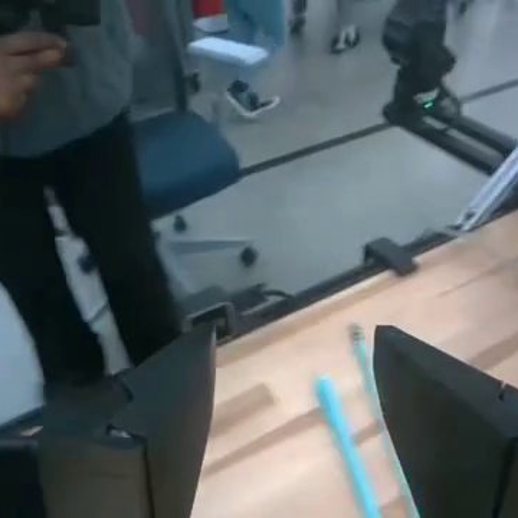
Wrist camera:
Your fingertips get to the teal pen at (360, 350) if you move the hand 9 centimetres to the right, 17 centimetres down and 27 centimetres forward.
